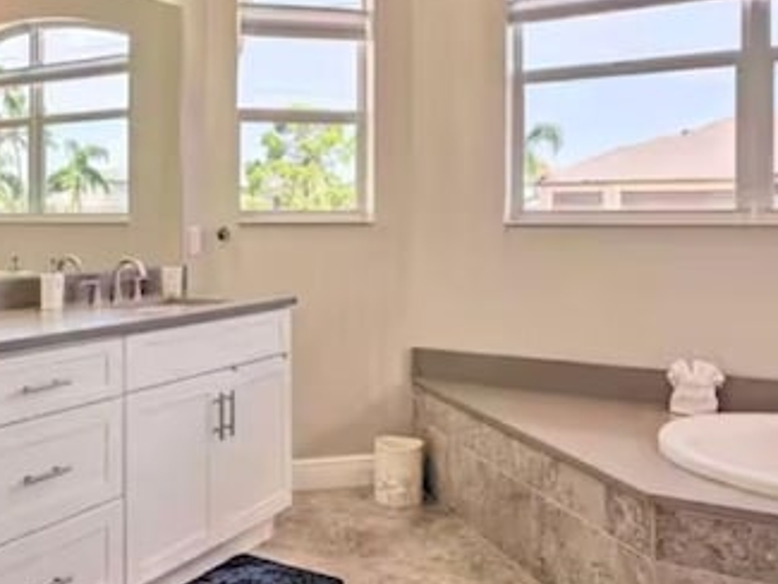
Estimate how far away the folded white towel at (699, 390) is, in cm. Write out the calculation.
Opposite edges: (665, 378), (725, 378)
True size ≈ 22.2 cm
Size in the image = 725 - 665 = 60 px
Focal length ≈ 850 px
Depth = focal length · true size / size in the image = 850 · 22.2 / 60 = 314.5 cm
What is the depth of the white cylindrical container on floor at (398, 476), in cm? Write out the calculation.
Opposite edges: (397, 434), (397, 509)
True size ≈ 31.1 cm
Size in the image = 509 - 434 = 75 px
Depth = focal length · true size / size in the image = 850 · 31.1 / 75 = 352.5 cm
